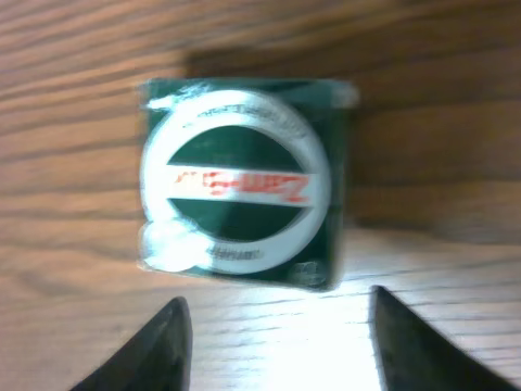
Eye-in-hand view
- How far from the camera would you say the green packet is? (Unit: centimeters)
- 10.2 cm
- Relative to the gripper's current aim, how far over and up or down is the green packet? (Unit: centimeters)
- left by 0.8 cm; up by 3.7 cm
